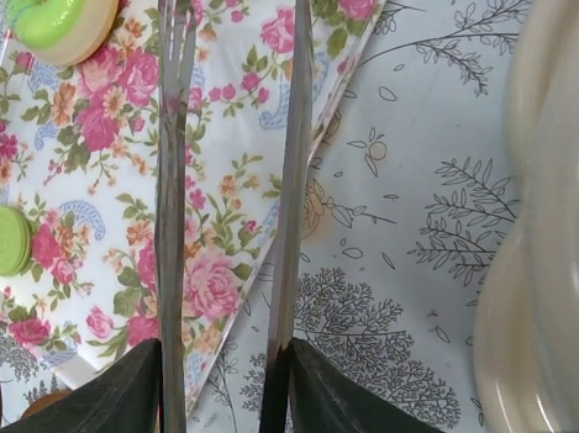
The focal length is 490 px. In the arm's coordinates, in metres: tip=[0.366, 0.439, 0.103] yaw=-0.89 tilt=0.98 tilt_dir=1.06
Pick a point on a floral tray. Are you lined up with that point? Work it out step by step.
Floral tray: at (64, 146)
Where the gripper would land if it went straight down: (312, 331)
Gap right in the picture ≈ -0.150 m
Gap up in the picture ≈ 0.104 m
Picture right, in the arm's axes = (cos(yaw), sin(yaw)) = (cos(-0.89), sin(-0.89)) = (0.629, -0.777)
Picture up, in the arm's axes = (-sin(yaw), cos(yaw)) = (0.777, 0.629)
Move = gap right × picture right + gap up × picture up = -0.150 × (0.629, -0.777) + 0.104 × (0.777, 0.629) = (-0.014, 0.182) m
Goal = tip + move = (0.366, 0.439) + (-0.014, 0.182) = (0.352, 0.621) m
Distance to move = √((-0.014)² + 0.182²) = 0.183 m
Lined up (within 0.02 m)? 0.183 ≥ 0.02, so no
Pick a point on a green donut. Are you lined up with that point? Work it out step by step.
Green donut: at (40, 24)
Where the gripper would land if it went straight down: (312, 331)
Gap right in the picture ≈ -0.133 m
Gap up in the picture ≈ 0.157 m
Picture right, in the arm's axes = (cos(yaw), sin(yaw)) = (cos(-0.89), sin(-0.89)) = (0.629, -0.777)
Picture up, in the arm's axes = (-sin(yaw), cos(yaw)) = (0.777, 0.629)
Move = gap right × picture right + gap up × picture up = -0.133 × (0.629, -0.777) + 0.157 × (0.777, 0.629) = (0.038, 0.202) m
Goal = tip + move = (0.366, 0.439) + (0.038, 0.202) = (0.404, 0.641) m
Distance to move = √(0.038² + 0.202²) = 0.206 m
Lined up (within 0.02 m)? 0.206 ≥ 0.02, so no
